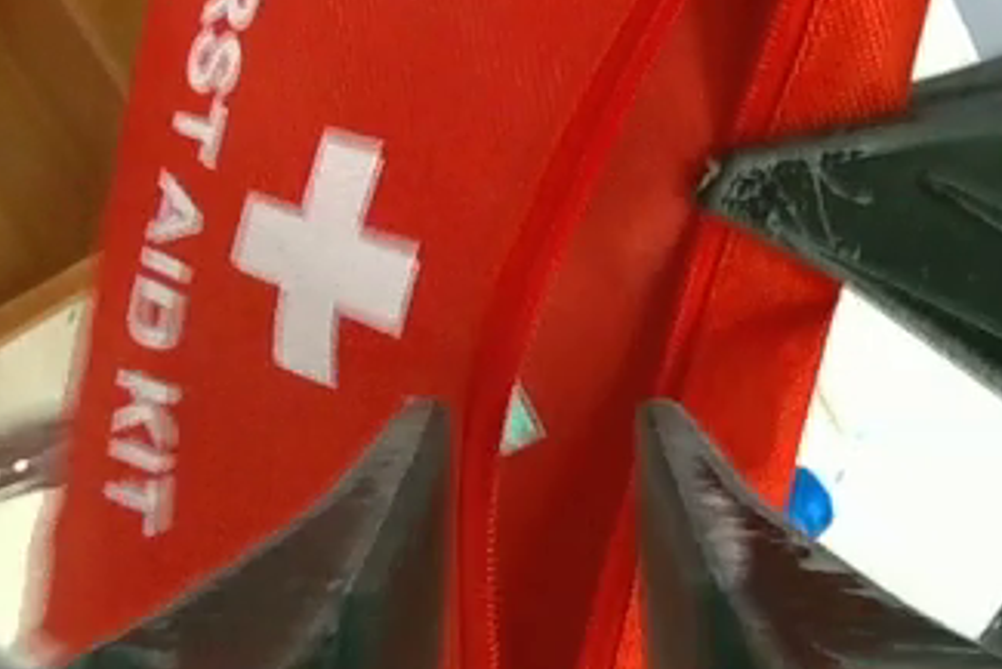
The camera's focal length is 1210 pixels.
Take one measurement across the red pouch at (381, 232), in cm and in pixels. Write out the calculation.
Physical size: about 12.6 cm
Opposite edges: (119, 177), (825, 325)
Size in pixels = sqrt((825 - 119)^2 + (325 - 177)^2) = 721 px
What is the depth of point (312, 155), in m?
0.195
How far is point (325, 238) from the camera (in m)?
0.194
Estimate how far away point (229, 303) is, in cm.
19.7
